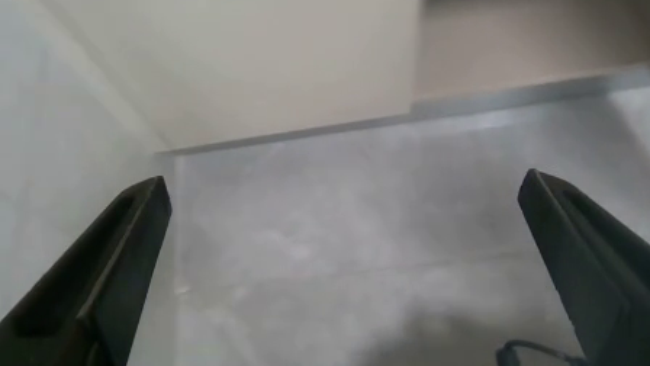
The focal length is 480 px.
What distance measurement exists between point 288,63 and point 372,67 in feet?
0.383

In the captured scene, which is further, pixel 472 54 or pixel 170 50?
pixel 472 54

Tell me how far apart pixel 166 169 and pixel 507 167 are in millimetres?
597

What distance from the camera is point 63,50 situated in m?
0.561

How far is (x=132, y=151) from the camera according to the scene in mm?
712

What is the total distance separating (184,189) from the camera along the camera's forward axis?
2.896ft

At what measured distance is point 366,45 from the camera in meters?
0.621

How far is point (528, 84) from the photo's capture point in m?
0.759

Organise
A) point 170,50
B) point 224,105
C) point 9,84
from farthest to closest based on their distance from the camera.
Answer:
point 224,105
point 170,50
point 9,84

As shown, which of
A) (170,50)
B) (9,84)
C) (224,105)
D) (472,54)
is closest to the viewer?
(9,84)

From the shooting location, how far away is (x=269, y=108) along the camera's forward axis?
0.718 meters

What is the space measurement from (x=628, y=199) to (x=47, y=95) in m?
0.881

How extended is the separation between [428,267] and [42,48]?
2.053 ft

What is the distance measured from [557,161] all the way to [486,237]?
0.192 metres

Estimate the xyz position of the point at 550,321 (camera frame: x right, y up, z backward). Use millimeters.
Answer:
(351, -215, -731)

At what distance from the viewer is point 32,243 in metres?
0.498

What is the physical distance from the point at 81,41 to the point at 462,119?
633 mm

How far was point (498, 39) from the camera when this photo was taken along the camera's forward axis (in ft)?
2.631

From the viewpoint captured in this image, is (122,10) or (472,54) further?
(472,54)

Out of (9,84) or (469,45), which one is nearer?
(9,84)

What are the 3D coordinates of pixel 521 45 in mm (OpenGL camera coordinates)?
(321, 223, -794)

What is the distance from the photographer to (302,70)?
64.9 cm

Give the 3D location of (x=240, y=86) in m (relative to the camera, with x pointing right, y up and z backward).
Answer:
(-0.118, 0.133, -0.664)
